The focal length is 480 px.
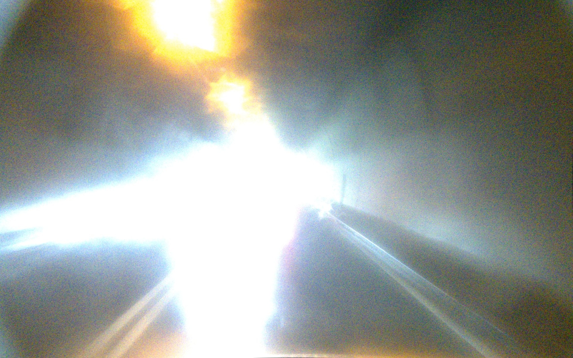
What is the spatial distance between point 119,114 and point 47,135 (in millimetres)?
5994

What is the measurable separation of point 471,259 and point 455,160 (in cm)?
253

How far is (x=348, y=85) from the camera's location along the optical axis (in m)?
18.4

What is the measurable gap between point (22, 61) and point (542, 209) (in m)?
11.7

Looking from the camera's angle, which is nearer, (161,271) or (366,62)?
(161,271)

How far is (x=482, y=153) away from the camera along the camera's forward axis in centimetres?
866

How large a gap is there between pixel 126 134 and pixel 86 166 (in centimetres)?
388

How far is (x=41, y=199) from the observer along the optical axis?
13.9m

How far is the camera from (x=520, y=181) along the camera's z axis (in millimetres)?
7243

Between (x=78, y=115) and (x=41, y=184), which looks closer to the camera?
(x=41, y=184)

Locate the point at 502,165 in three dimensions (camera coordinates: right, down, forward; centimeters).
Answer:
(350, -17, 799)

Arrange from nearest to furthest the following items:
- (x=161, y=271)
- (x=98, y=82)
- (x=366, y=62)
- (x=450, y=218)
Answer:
(x=161, y=271)
(x=450, y=218)
(x=366, y=62)
(x=98, y=82)

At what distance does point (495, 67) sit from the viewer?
790 centimetres

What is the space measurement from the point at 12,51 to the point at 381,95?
34.9 ft

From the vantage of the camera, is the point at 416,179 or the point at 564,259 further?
the point at 416,179

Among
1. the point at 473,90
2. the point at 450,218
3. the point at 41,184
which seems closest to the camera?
the point at 473,90

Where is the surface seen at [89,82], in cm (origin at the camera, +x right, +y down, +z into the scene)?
(-666, -294, 1592)

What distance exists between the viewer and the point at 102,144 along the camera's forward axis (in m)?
18.3

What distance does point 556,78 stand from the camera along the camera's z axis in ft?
20.8

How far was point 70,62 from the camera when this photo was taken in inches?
553

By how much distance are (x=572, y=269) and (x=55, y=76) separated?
13.3 metres

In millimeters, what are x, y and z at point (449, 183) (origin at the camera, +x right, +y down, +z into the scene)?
(3493, 144, 10619)

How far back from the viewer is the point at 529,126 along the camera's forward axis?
7143 millimetres
